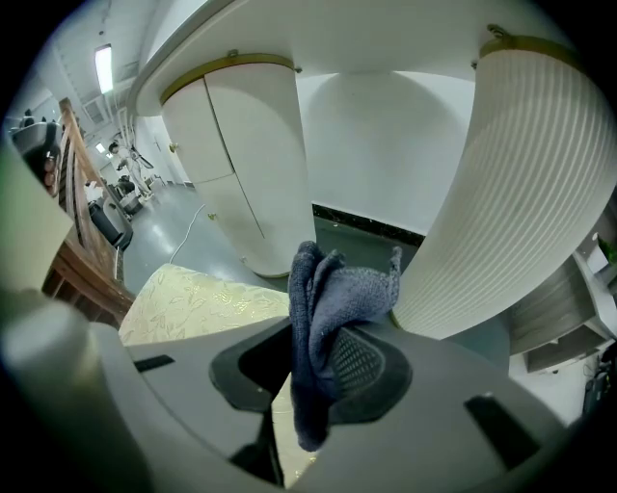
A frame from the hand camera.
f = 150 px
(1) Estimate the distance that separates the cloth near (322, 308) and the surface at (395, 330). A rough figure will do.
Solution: 48 millimeters
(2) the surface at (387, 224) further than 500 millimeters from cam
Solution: Yes
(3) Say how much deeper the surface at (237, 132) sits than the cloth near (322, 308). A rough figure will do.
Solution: 162 millimeters
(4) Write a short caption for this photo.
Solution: Gripper holding a dark blue cloth indoors
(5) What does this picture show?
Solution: A gripper holds a crumpled dark blue cloth in front of white curved furniture with gold-coloured trim, with a pale yellow patterned surface below and a larger room to the left.
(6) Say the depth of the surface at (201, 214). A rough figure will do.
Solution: 1225 millimeters
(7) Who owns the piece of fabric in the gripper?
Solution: The photo can't tell me who owns it.
